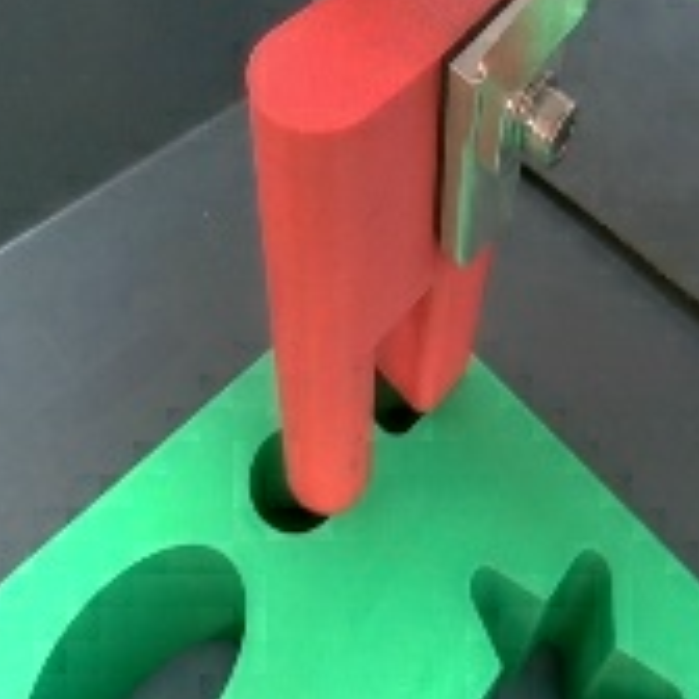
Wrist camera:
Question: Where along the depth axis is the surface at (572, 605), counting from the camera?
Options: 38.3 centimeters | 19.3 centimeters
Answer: 19.3 centimeters

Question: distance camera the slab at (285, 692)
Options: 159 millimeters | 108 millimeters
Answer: 159 millimeters

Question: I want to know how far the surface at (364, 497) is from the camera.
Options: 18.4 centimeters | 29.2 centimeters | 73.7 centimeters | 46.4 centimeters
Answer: 18.4 centimeters

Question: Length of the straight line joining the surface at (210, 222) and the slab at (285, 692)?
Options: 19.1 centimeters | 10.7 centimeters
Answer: 19.1 centimeters

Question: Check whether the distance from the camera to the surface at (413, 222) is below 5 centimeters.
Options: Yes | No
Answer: No

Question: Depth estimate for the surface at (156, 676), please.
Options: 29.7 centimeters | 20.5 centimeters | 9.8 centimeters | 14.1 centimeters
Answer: 20.5 centimeters

